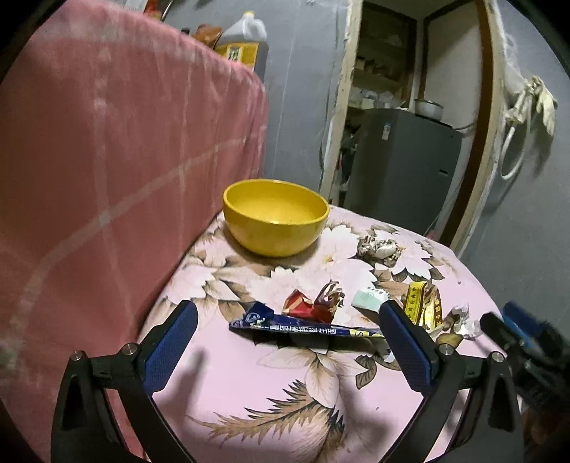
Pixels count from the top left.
> will need to grip the yellow bowl, how wide is it
No need to be exact.
12 centimeters.
> Please compare the pink cloth at 127,127 and the long dark blue wrapper and say which is nearer to the camera.
The pink cloth.
> Estimate the camera's range to the yellow bowl. No need to be exact.
23 centimeters.
